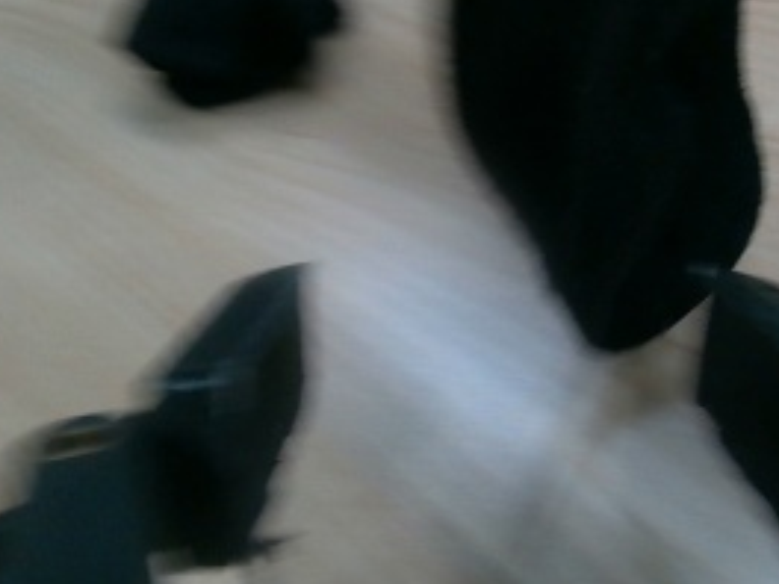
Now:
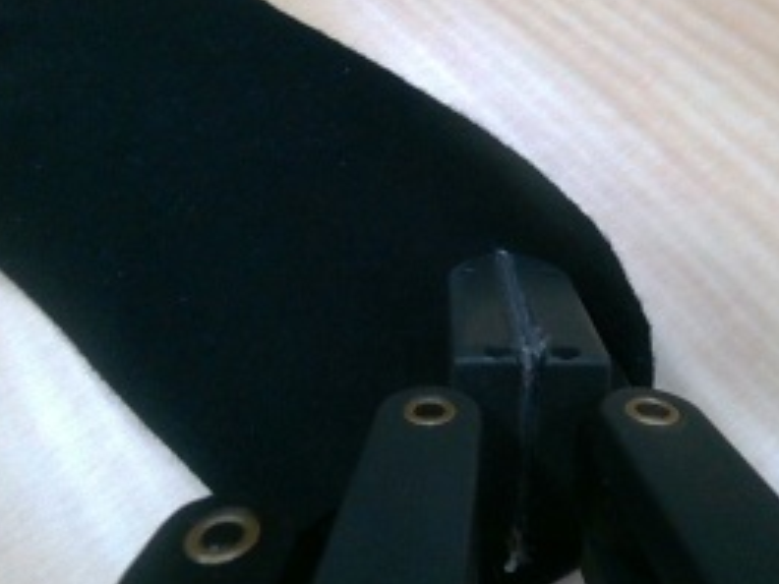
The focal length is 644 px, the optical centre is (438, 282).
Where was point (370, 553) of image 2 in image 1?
on the gripper
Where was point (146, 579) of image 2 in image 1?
on the gripper
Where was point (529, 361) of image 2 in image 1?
moved
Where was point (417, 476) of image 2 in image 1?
on the gripper
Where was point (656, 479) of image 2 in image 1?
on the gripper
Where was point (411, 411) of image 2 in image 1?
on the gripper
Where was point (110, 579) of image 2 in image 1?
out of view
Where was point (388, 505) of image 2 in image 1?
on the gripper
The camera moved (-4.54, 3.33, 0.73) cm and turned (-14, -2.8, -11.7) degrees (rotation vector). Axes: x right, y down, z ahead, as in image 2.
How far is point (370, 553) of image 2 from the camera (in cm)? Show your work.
In image 1: it moves with the camera, so can't triangulate
Depth ≈ 5.2 cm
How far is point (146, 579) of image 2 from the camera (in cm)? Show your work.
In image 1: it moves with the camera, so can't triangulate
Depth ≈ 5.2 cm
